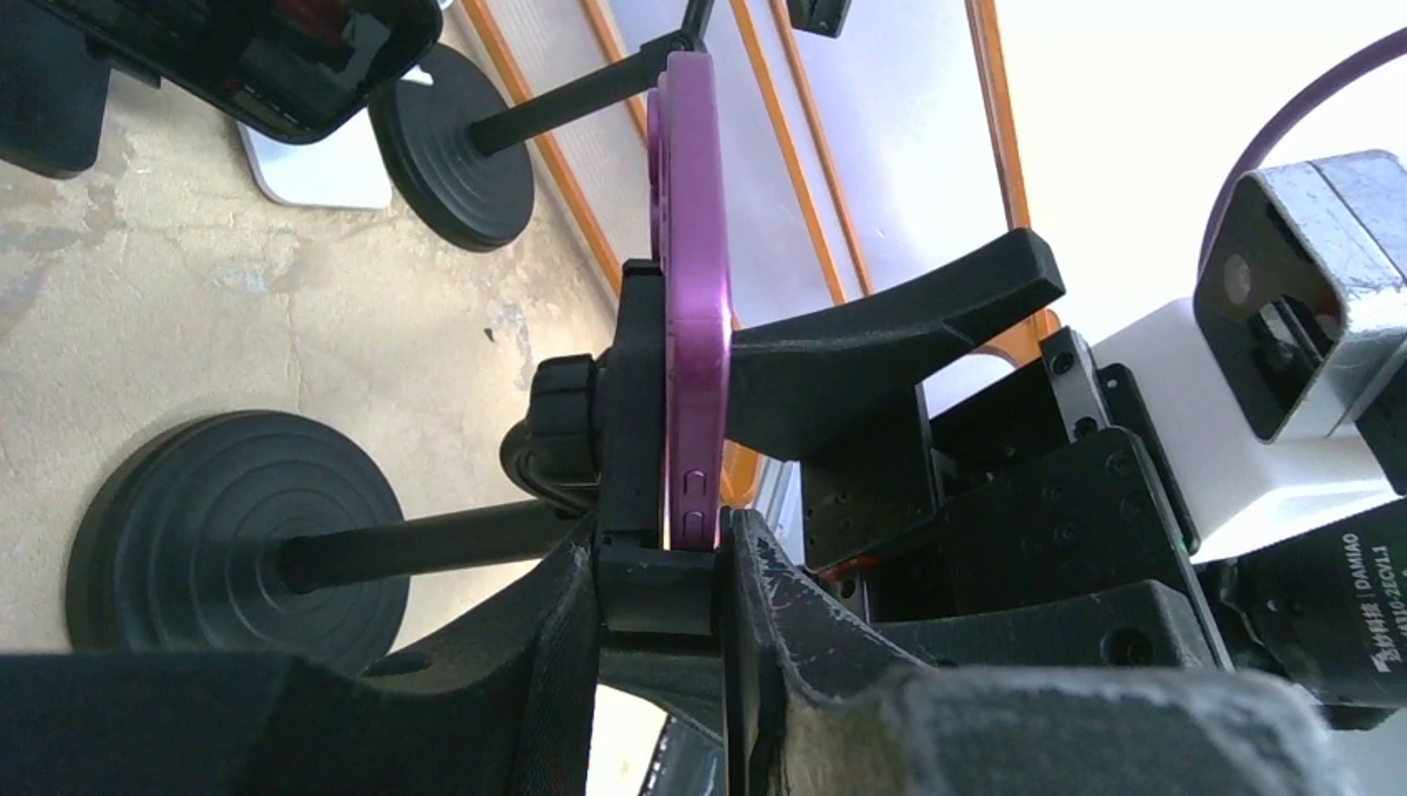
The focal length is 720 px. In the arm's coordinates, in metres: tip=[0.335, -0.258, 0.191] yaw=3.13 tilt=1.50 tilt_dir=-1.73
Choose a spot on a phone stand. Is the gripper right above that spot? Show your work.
Phone stand: at (216, 531)
Where the gripper would land: (180, 625)
Offset right in the image ≈ -0.002 m
Offset up in the image ≈ 0.029 m
Image right, in the arm's axes = (cos(yaw), sin(yaw)) = (cos(3.13), sin(3.13)) = (-1.000, 0.012)
Image up, in the arm's axes = (-sin(yaw), cos(yaw)) = (-0.012, -1.000)
Move = offset right * image right + offset up * image up = -0.002 * (-1.000, 0.012) + 0.029 * (-0.012, -1.000) = (0.002, -0.029) m
Target = tip + move = (0.335, -0.258) + (0.002, -0.029) = (0.337, -0.287) m
Distance to move = sqrt(0.002^2 + (-0.029)^2) = 0.029 m
Lined up (within 0.02 m)? 0.029 >= 0.02, so no
